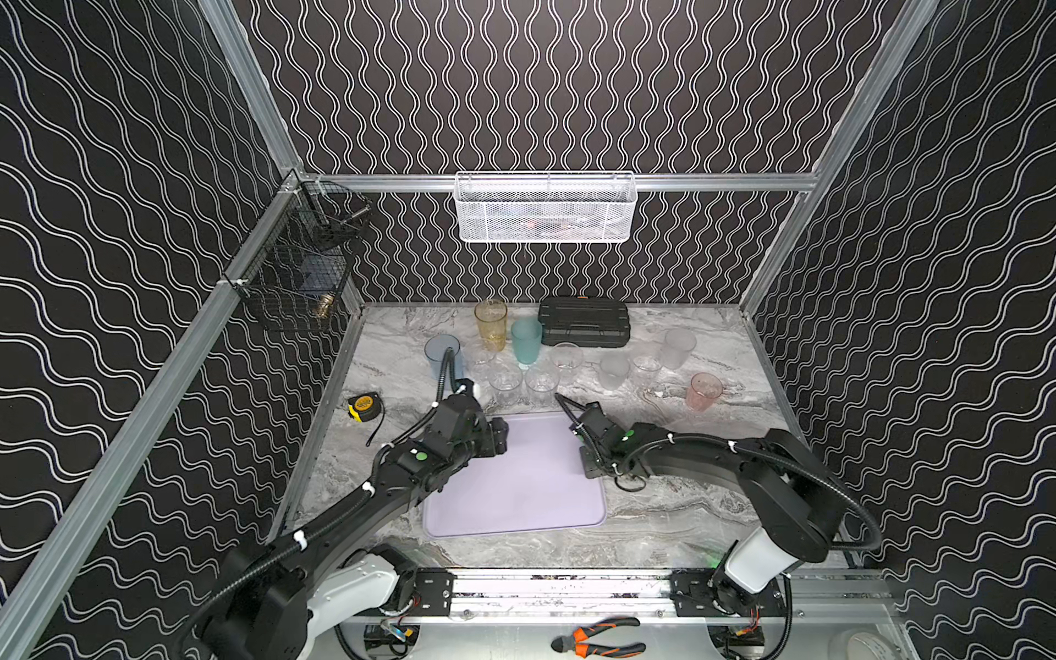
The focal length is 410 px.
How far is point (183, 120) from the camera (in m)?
0.644
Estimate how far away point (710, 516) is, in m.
0.853
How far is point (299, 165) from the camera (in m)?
0.918
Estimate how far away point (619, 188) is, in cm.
93.7
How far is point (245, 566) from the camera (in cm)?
41.3
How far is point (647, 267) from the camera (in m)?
1.163
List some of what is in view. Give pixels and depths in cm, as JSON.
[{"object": "white round lid", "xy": [856, 644], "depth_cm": 71.4}, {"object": "orange handled pliers", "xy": [577, 642], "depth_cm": 70.1}, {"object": "white wire basket", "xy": [532, 207], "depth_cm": 61.5}, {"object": "black wire basket", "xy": [293, 269], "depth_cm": 95.2}, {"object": "yellow black tape measure", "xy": [363, 406], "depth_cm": 97.8}]
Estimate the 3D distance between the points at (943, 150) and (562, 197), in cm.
62.9
